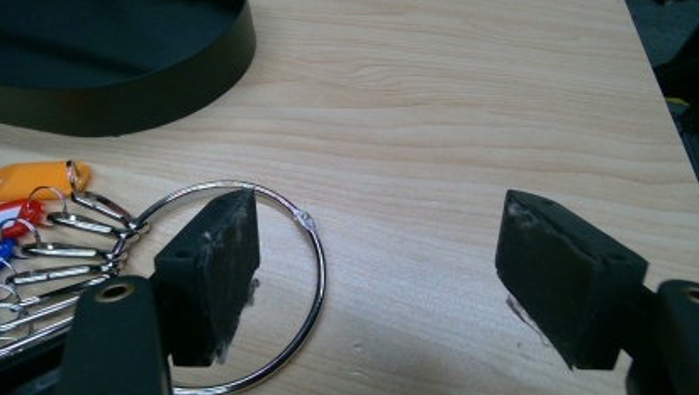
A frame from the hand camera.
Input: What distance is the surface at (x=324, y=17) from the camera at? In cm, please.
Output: 26 cm
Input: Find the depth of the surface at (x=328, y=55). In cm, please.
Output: 23 cm
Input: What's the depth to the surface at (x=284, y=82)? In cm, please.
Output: 21 cm
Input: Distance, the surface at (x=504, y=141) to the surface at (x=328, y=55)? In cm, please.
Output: 12 cm
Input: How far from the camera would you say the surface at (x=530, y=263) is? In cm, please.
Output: 8 cm
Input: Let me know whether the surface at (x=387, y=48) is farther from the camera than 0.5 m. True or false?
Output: False
